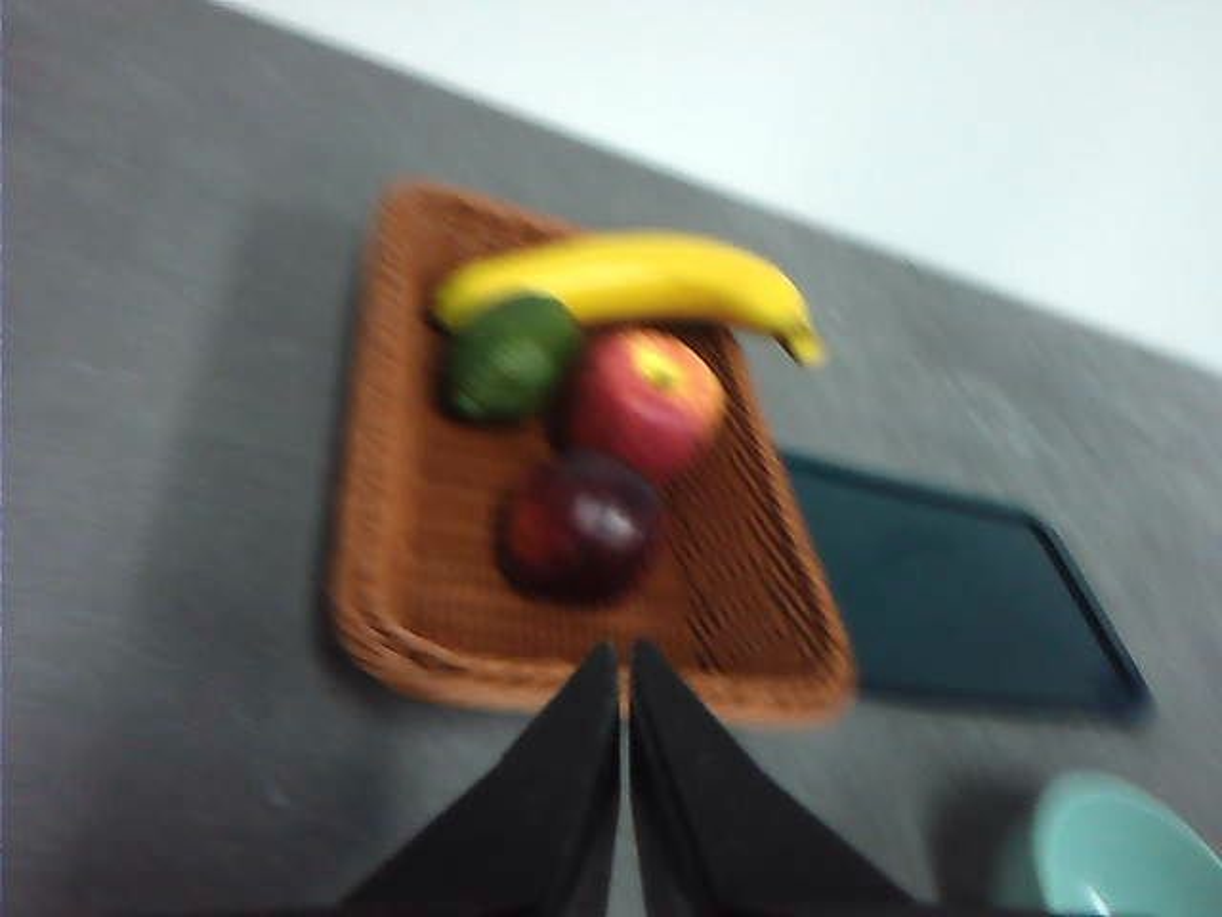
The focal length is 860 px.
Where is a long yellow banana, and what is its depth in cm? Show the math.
Position in the image: (608, 276)
Opposite edges: (456, 270), (804, 304)
Size in the image = √((804 - 456)² + (304 - 270)²) = 350 px
Physical size ≈ 17.7 cm
Depth = focal length × physical size / size in the image = 860 × 17.7 / 350 = 43.5 cm
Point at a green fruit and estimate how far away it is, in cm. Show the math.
Position in the image: (516, 352)
Opposite edges: (457, 412), (563, 306)
Size in the image = √((563 - 457)² + (412 - 306)²) = 150 px
Physical size ≈ 7.2 cm
Depth = focal length × physical size / size in the image = 860 × 7.2 / 150 = 41.3 cm
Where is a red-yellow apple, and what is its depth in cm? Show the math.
Position in the image: (646, 409)
Opposite edges: (579, 369), (714, 432)
Size in the image = √((714 - 579)² + (432 - 369)²) = 149 px
Physical size ≈ 6.8 cm
Depth = focal length × physical size / size in the image = 860 × 6.8 / 149 = 39.2 cm
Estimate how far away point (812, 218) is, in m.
0.816
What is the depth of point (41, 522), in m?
0.299
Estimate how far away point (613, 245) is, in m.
0.451
